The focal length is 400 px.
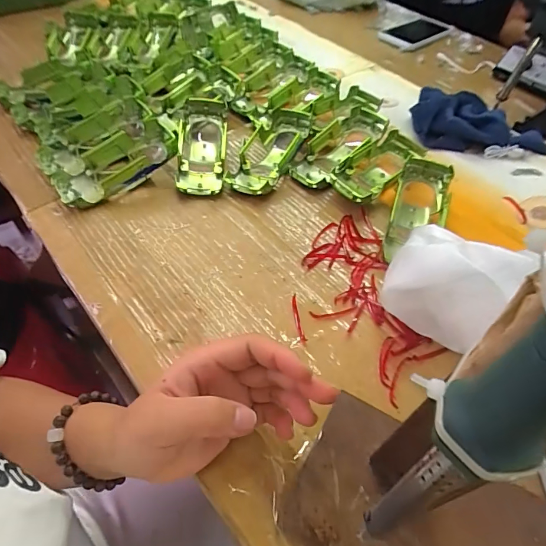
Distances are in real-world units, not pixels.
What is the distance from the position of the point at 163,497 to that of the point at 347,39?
3.001 feet

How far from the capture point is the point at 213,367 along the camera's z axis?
0.759 feet

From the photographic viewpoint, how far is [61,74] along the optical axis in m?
0.540

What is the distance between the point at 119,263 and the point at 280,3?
66.8 centimetres

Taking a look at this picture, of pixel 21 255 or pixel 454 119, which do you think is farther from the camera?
pixel 21 255

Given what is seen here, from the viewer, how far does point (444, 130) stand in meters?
0.509

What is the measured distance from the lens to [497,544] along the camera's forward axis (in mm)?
237

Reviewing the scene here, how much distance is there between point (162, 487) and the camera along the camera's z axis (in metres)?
0.459

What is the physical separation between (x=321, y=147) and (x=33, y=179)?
33.2 centimetres

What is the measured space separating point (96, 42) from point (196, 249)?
511 mm

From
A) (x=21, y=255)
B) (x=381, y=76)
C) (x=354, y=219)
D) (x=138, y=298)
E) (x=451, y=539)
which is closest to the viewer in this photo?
(x=451, y=539)

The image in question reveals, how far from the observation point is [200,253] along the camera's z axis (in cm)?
38.0

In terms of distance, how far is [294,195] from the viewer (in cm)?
44.0

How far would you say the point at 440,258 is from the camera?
0.258 metres

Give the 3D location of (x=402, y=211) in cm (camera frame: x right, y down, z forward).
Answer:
(14.0, -6.7, 42.9)

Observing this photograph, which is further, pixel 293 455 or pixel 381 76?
pixel 381 76

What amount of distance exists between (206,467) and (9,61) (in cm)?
77.3

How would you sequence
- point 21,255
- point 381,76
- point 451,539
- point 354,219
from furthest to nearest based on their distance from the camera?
point 21,255 → point 381,76 → point 354,219 → point 451,539

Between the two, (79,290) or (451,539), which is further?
(79,290)

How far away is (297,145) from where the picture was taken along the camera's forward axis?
458 mm

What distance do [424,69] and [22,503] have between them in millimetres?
820

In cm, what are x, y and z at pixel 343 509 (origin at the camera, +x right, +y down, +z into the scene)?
(4.4, 14.6, 24.4)

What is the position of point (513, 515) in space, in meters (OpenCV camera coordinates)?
(0.150, 0.151, 0.247)
